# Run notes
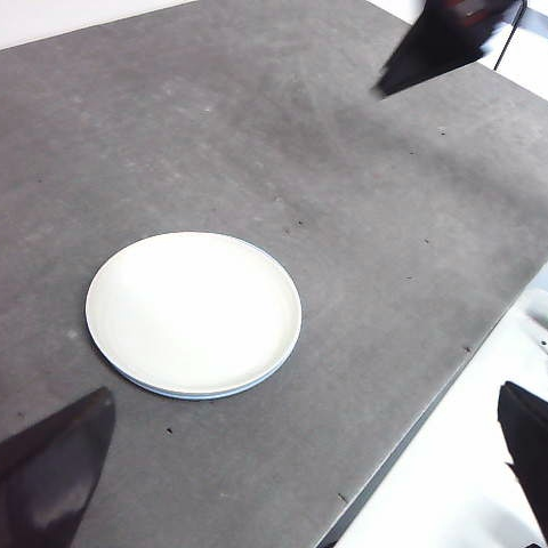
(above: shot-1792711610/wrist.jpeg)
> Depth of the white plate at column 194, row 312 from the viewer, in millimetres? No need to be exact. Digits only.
534
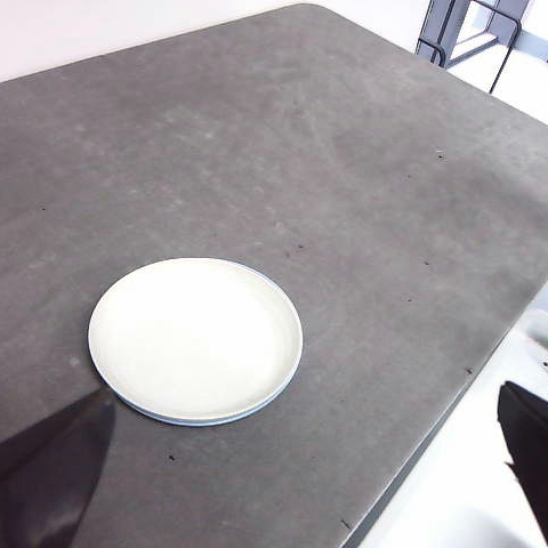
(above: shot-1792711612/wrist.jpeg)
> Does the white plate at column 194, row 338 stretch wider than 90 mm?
yes
